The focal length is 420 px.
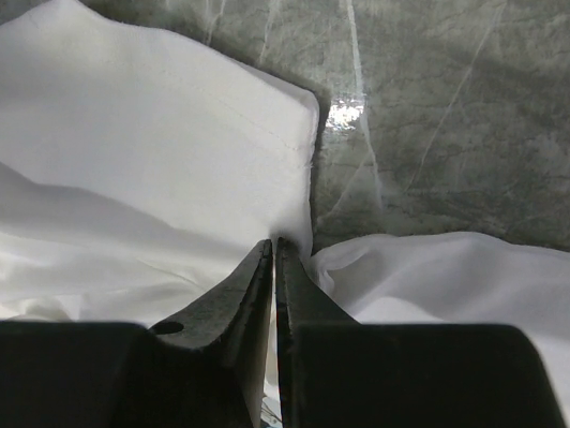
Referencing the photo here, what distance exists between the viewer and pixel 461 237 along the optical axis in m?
0.11

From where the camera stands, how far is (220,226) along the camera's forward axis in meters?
0.16

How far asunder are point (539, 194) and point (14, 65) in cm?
18.3

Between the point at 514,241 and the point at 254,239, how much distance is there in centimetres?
8.3

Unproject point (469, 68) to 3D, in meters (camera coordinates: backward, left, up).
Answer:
(-0.092, -0.041, 0.032)

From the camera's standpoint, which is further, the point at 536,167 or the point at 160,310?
the point at 160,310

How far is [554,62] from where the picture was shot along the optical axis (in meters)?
0.08

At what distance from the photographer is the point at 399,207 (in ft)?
0.39

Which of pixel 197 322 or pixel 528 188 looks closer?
pixel 197 322

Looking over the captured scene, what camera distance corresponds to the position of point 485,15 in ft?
0.28

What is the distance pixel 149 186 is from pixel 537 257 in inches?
5.24

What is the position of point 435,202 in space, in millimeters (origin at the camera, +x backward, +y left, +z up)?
(-114, -41, 3)

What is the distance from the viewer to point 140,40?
125 millimetres

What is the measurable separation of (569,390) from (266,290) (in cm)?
9.7

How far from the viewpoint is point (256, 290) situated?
0.328 feet

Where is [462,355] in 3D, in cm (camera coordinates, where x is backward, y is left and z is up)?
(-3.3, -1.4, -1.1)

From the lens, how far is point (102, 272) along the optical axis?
0.689ft

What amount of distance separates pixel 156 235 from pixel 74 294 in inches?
3.50

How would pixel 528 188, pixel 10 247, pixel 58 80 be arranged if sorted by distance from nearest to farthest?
pixel 528 188 < pixel 58 80 < pixel 10 247

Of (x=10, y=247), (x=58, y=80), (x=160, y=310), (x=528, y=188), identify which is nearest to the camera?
(x=528, y=188)

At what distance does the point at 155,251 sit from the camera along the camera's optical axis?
0.18 m

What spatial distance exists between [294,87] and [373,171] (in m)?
0.03

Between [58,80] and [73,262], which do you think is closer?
[58,80]
